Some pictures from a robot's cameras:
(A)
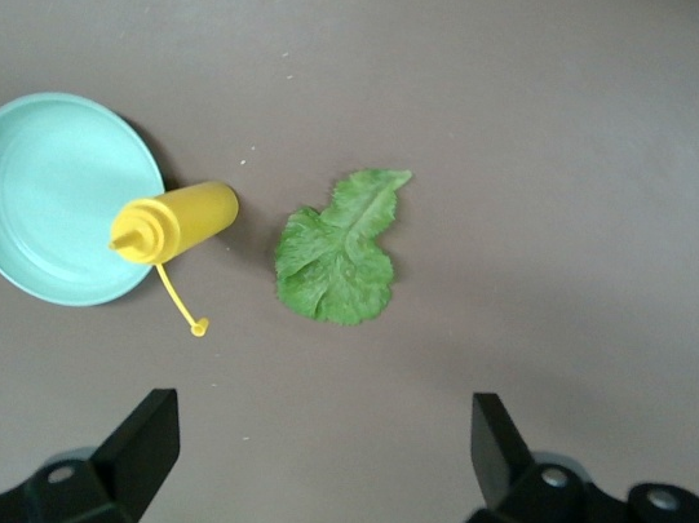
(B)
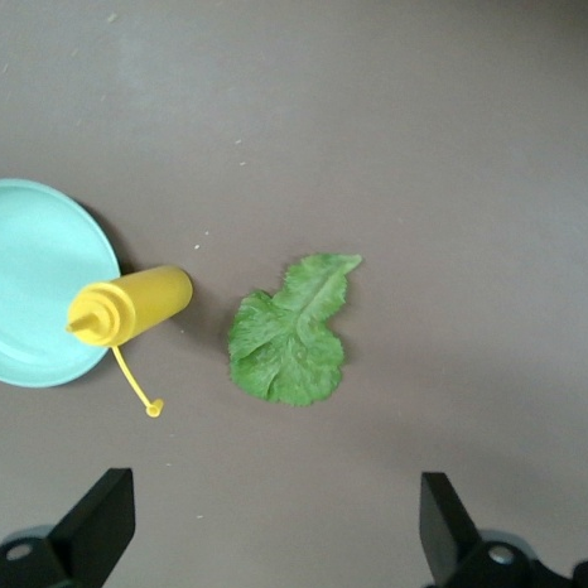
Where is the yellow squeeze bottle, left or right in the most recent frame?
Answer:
left
